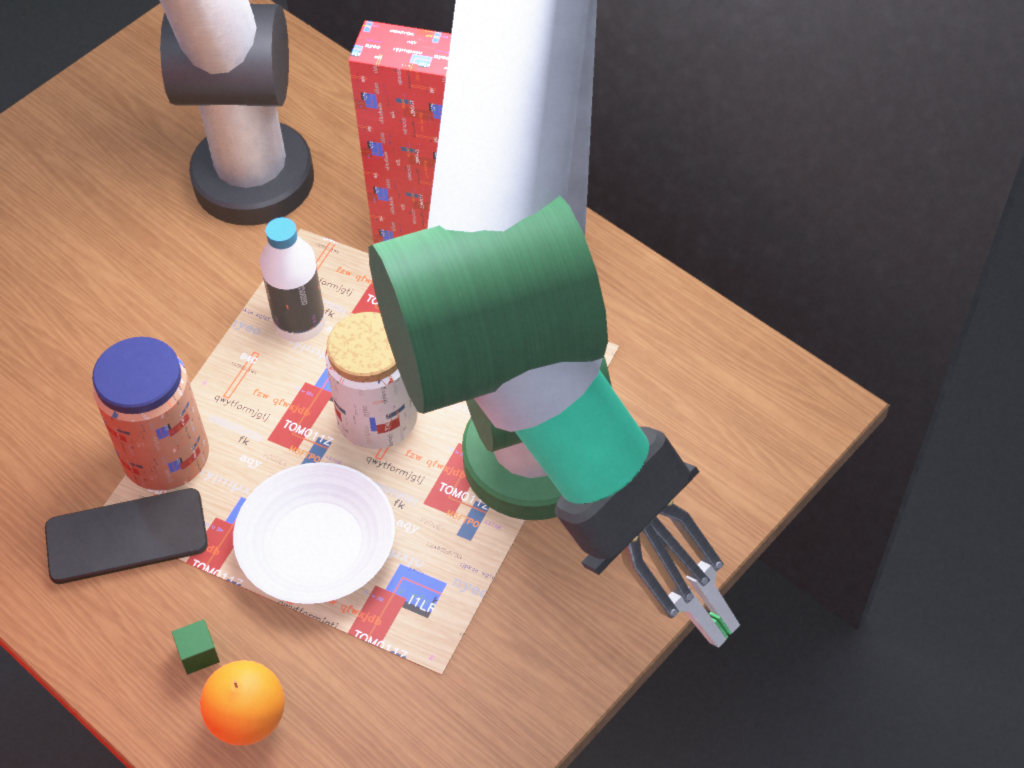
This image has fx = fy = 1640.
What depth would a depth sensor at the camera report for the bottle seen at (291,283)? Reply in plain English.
The range from the camera to the bottle seen at (291,283) is 1.64 m.
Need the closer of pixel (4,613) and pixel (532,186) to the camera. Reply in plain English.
Between pixel (4,613) and pixel (532,186), the one that comes first in depth is pixel (532,186).
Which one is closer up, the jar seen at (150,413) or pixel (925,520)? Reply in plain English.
Of the two, the jar seen at (150,413) and pixel (925,520), the one nearest the camera is the jar seen at (150,413).
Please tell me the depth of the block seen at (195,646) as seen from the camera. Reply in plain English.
The block seen at (195,646) has a depth from the camera of 1.49 m.
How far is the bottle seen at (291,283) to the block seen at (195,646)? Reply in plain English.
The bottle seen at (291,283) and the block seen at (195,646) are 0.38 m apart.
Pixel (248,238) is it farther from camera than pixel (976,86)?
Yes.
